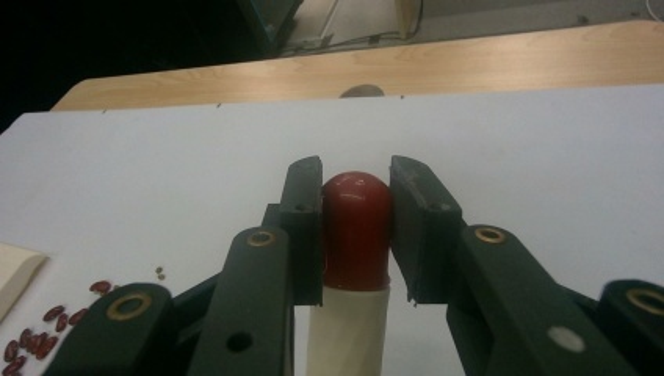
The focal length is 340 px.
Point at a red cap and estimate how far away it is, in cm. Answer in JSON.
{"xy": [356, 193], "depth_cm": 9.1}
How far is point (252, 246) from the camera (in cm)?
7.0
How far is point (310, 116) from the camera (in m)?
0.316
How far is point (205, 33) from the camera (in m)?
1.341
